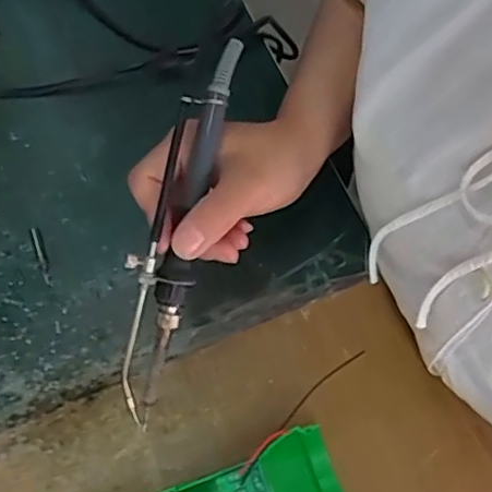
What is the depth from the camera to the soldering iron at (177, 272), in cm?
32.1
